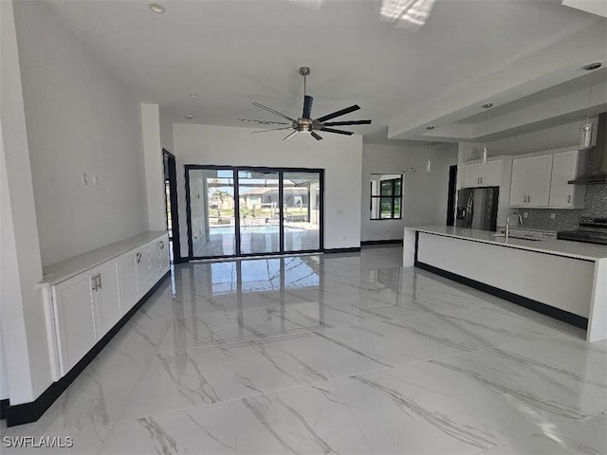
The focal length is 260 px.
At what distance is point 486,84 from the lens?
12.2 ft

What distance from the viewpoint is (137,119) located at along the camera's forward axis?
448 cm

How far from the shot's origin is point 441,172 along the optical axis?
8.75 metres

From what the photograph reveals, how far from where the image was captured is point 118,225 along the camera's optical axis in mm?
3572

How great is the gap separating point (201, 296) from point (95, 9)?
3.42m

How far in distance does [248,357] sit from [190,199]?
15.4ft

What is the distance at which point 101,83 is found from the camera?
3297 mm

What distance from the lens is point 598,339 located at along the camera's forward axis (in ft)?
8.86

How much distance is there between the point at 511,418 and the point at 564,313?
84.9 inches

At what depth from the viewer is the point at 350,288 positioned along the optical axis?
430 cm

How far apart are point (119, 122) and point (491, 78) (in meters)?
5.25

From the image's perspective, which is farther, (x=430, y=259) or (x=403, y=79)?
(x=430, y=259)

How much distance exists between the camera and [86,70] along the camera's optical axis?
2959 millimetres

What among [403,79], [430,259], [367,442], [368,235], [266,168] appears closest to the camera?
[367,442]

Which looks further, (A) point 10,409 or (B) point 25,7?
(B) point 25,7

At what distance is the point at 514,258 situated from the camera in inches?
144

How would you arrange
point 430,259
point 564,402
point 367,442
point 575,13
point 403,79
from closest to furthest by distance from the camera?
1. point 367,442
2. point 564,402
3. point 575,13
4. point 403,79
5. point 430,259

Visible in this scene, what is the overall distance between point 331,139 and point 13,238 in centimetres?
628

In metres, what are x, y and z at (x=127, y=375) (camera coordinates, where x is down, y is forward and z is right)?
(1.23, 2.19, -1.46)

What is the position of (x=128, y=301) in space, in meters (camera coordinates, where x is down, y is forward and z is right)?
(0.84, 2.99, -1.98)

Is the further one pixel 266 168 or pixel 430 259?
pixel 266 168

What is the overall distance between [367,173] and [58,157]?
7.33m

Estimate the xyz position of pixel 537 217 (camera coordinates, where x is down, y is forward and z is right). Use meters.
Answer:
(-0.21, 5.70, 5.05)
